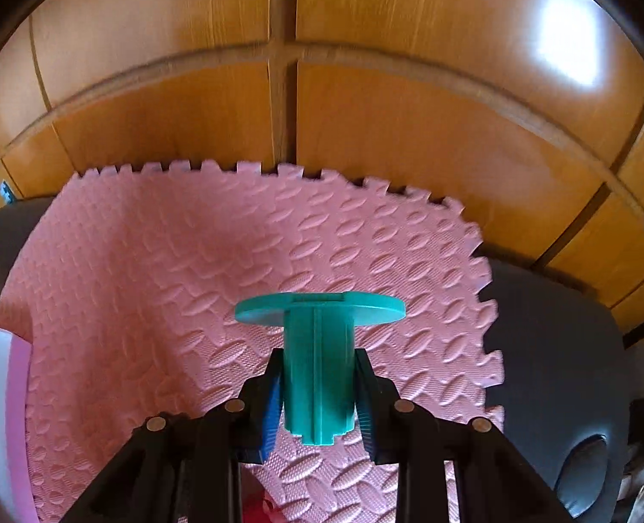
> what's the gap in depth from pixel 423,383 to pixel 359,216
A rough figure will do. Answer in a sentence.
Subtracting the depth of pixel 423,383 from that of pixel 359,216 gives 81 millimeters.
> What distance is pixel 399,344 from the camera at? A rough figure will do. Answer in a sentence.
From where the picture was taken, pixel 399,344 is about 177 millimeters away.
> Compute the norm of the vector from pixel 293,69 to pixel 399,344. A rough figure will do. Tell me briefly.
The distance of pixel 293,69 from pixel 399,344 is about 248 millimeters.
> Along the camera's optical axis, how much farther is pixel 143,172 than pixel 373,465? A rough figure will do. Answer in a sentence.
Subtracting the depth of pixel 373,465 from that of pixel 143,172 gives 142 millimeters.
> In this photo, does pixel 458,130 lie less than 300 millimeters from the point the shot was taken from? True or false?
true
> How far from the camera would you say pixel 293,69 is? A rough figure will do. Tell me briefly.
The range from the camera to pixel 293,69 is 192 millimeters.
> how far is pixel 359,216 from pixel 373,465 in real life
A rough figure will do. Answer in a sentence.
The vector from pixel 373,465 to pixel 359,216 has a length of 206 millimeters.
